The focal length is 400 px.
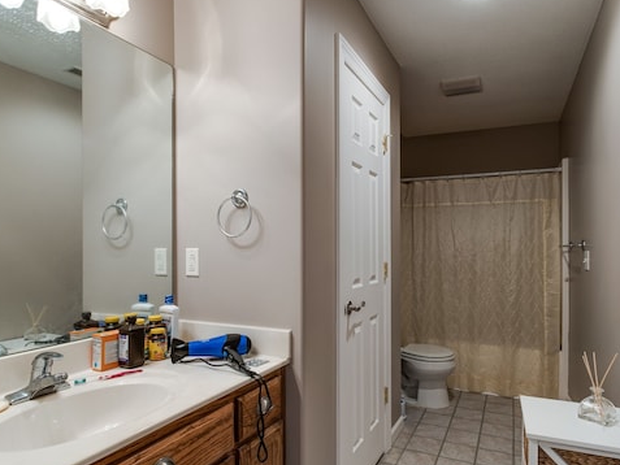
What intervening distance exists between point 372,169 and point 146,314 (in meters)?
1.32

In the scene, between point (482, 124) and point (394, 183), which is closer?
point (394, 183)

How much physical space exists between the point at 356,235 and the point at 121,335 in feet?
3.58

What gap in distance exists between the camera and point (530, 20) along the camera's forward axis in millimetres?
2084

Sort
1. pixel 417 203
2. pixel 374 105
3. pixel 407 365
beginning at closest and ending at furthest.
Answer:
1. pixel 374 105
2. pixel 407 365
3. pixel 417 203

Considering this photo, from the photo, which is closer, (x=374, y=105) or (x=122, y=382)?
(x=122, y=382)

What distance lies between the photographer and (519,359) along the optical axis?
3.22 meters

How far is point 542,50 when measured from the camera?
2.37m

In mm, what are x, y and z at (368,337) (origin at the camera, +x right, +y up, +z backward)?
(317, -560, -2110)

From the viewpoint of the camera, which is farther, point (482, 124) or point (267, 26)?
point (482, 124)

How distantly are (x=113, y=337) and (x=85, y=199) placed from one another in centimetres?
49

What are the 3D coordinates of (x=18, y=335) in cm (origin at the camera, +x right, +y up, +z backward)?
(-87, -31, -126)

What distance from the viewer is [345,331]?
1799mm

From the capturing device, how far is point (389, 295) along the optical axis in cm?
241

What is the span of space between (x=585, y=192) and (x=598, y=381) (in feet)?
3.67

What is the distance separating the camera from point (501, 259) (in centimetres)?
331

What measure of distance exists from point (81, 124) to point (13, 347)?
755 millimetres

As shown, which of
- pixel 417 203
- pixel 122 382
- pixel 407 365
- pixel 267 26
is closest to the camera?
pixel 122 382

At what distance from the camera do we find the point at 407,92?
307 cm

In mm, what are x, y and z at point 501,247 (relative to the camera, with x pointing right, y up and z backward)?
(1641, -130, -3318)

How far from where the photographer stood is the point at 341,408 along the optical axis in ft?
5.70

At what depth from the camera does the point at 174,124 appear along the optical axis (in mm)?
1721

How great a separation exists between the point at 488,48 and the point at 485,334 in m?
2.26
